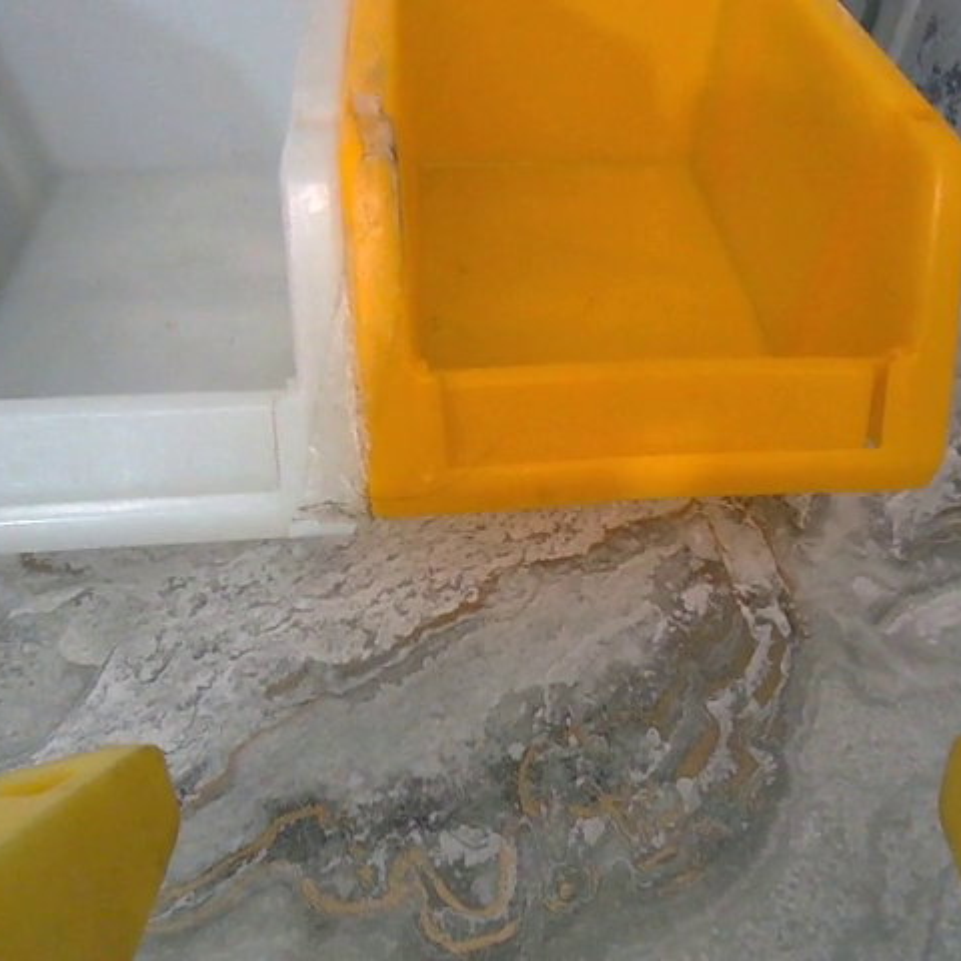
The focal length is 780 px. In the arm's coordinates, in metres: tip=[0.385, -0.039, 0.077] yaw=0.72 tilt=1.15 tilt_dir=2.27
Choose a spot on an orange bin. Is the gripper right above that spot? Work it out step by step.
Orange bin: at (657, 231)
Spot straight below the gripper: (545, 896)
Gap right in the image ≈ 0.037 m
Gap up in the image ≈ 0.196 m
Image right, in the arm's axes = (cos(yaw), sin(yaw)) = (cos(0.72), sin(0.72)) = (0.752, 0.659)
Image up, in the arm's axes = (-sin(yaw), cos(yaw)) = (-0.659, 0.752)
Move = gap right · image right + gap up · image up = 0.037 · (0.752, 0.659) + 0.196 · (-0.659, 0.752) = (-0.101, 0.172) m
Goal = tip + move = (0.385, -0.039) + (-0.101, 0.172) = (0.284, 0.133) m
Distance to move = √((-0.101)² + 0.172²) = 0.199 m
Lined up (within 0.02 m)? 0.199 ≥ 0.02, so no
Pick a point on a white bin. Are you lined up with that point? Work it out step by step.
White bin: at (129, 379)
Spot straight below the gripper: (545, 896)
Gap right in the image ≈ -0.112 m
Gap up in the image ≈ 0.124 m
Image right, in the arm's axes = (cos(yaw), sin(yaw)) = (cos(0.72), sin(0.72)) = (0.752, 0.659)
Image up, in the arm's axes = (-sin(yaw), cos(yaw)) = (-0.659, 0.752)
Move = gap right · image right + gap up · image up = -0.112 · (0.752, 0.659) + 0.124 · (-0.659, 0.752) = (-0.166, 0.019) m
Goal = tip + move = (0.385, -0.039) + (-0.166, 0.019) = (0.219, -0.020) m
Distance to move = √((-0.166)² + 0.019²) = 0.167 m
Lined up (within 0.02 m)? 0.167 ≥ 0.02, so no
